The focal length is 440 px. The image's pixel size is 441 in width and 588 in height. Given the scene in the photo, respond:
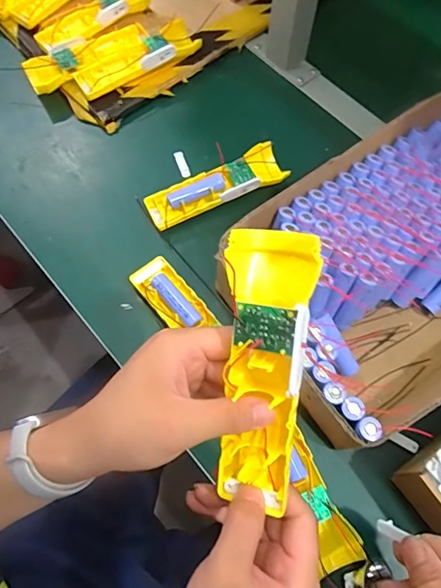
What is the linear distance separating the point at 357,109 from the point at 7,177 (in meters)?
0.461

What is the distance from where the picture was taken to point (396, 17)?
0.826 m

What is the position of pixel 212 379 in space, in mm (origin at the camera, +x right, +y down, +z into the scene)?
(-5, 54, 278)

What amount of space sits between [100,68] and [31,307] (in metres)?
0.860

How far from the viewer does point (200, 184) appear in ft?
1.619

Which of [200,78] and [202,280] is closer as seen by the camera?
[202,280]

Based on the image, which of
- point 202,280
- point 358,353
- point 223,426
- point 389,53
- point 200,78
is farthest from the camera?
point 389,53

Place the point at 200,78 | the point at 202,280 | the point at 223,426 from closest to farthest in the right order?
the point at 223,426
the point at 202,280
the point at 200,78

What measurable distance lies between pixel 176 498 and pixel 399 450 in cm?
26.4

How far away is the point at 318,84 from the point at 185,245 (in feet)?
0.996

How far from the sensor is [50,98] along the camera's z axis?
57.5cm

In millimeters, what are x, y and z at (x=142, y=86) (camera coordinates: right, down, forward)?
(-101, -270, 572)

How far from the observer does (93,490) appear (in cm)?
53.3

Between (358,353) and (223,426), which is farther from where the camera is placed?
(358,353)

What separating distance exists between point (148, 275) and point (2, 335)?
946mm

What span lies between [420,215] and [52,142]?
0.438m

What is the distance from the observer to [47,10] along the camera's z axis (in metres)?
0.598

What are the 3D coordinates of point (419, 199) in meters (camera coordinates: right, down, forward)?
(0.199, -0.094, 0.441)

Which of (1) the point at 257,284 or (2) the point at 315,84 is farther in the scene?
(2) the point at 315,84

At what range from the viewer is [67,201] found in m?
0.523

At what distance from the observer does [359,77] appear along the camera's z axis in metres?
0.933

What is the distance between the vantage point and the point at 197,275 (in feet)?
1.613

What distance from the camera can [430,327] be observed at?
0.453 meters
